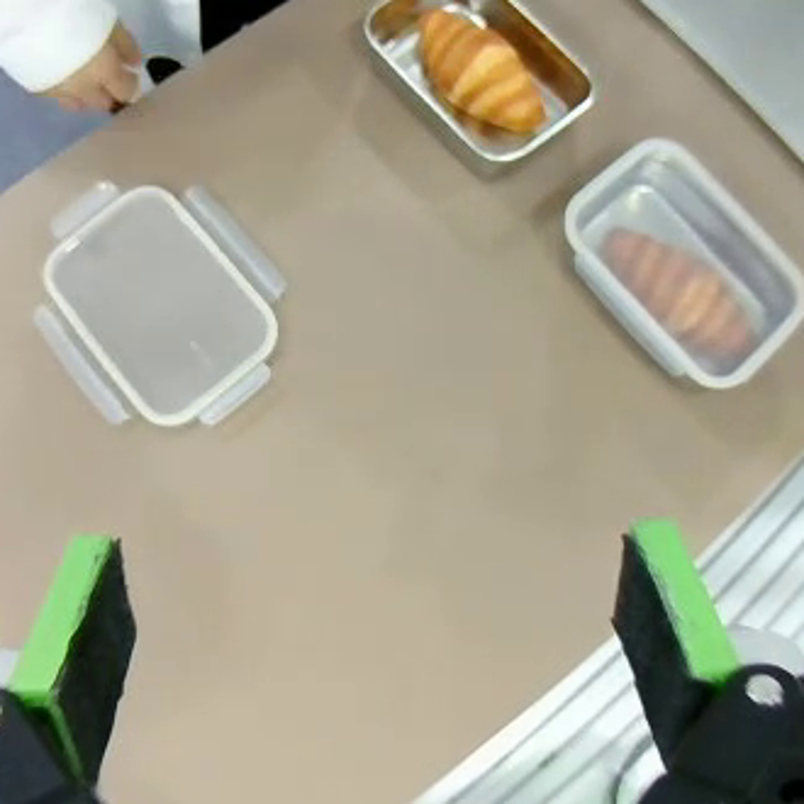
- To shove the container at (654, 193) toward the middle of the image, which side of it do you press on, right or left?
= right
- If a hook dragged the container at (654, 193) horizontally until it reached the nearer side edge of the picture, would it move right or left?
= right
